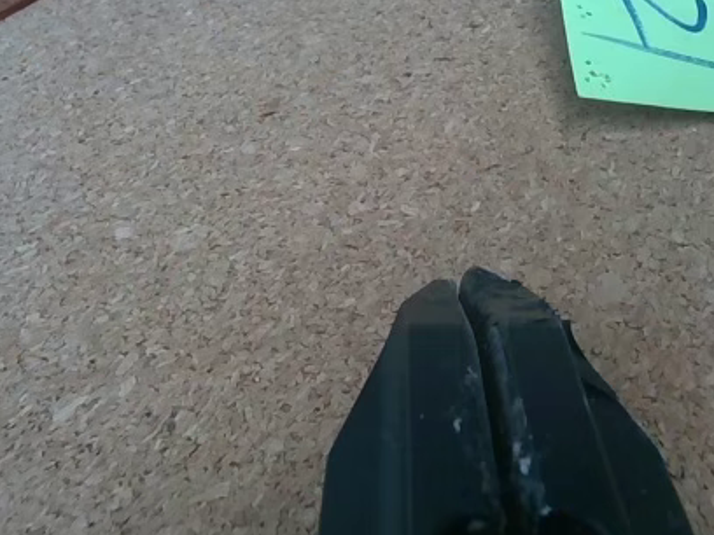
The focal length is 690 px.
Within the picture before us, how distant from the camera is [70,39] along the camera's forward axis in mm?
179

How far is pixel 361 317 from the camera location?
11.0 centimetres

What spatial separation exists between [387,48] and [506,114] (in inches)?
1.45

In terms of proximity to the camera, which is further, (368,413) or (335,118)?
(335,118)

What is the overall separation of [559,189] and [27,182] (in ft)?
0.344

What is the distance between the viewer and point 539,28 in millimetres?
156

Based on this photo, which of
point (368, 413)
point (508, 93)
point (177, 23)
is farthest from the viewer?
point (177, 23)

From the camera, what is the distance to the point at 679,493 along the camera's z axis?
86 mm

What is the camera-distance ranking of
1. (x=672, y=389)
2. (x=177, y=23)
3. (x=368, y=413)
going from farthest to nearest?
(x=177, y=23), (x=672, y=389), (x=368, y=413)

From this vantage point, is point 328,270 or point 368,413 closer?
point 368,413

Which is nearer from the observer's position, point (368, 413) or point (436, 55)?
point (368, 413)

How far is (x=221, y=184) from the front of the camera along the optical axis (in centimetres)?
13.5

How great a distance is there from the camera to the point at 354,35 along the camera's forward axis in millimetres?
163

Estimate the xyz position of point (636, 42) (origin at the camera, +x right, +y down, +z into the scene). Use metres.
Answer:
(0.060, -0.048, 0.142)

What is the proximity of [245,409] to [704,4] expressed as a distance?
13.5 centimetres

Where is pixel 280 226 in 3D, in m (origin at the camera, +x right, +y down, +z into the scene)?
(-0.013, -0.007, 0.125)

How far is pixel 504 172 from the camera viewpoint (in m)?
0.127

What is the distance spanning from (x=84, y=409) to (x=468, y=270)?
0.061 meters

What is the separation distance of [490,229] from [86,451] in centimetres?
7.2

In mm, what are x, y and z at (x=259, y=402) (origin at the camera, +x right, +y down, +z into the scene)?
(-14, 20, 102)

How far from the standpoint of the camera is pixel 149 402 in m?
0.105

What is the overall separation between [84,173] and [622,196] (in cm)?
10.4

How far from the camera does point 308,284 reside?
4.55 inches
